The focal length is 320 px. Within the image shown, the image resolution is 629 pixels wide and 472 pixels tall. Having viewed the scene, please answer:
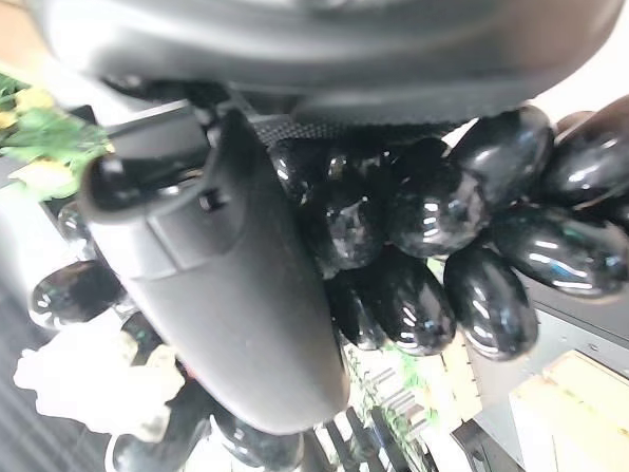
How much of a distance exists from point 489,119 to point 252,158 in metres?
0.053

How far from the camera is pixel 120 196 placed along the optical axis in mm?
56

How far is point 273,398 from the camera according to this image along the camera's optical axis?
0.277 feet

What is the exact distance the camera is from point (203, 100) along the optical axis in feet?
0.191

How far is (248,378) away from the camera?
0.078m

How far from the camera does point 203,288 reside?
0.204 feet

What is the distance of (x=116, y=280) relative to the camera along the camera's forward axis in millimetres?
94

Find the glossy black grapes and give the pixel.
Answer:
(482, 252)

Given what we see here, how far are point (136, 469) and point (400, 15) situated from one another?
4.79 inches

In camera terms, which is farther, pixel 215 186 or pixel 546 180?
pixel 546 180

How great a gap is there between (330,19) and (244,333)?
61 mm

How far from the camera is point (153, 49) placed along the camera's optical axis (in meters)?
0.045

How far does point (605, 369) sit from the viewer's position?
44.5 centimetres

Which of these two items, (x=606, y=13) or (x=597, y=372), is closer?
(x=606, y=13)

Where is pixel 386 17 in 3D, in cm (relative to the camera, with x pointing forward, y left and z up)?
(4.4, -1.0, 3.0)

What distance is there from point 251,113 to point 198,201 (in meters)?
0.026

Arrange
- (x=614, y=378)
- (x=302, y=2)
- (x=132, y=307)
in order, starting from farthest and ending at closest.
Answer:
(x=614, y=378), (x=132, y=307), (x=302, y=2)

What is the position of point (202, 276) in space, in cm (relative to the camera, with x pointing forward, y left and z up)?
(6.0, 2.2, -0.8)
